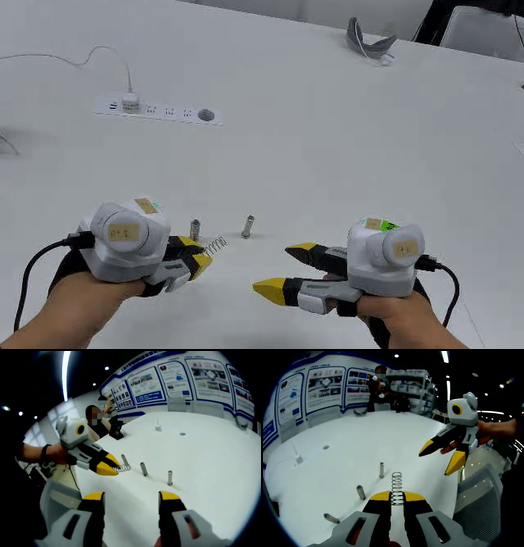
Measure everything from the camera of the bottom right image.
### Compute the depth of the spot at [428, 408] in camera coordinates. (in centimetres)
357.0

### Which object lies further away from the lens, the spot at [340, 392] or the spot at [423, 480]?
spot at [340, 392]

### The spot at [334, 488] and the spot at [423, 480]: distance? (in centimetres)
29.2

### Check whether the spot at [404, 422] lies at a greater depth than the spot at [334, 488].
Yes

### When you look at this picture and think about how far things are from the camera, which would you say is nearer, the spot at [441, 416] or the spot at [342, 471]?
spot at [342, 471]

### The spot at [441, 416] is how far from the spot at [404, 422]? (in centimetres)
493.1

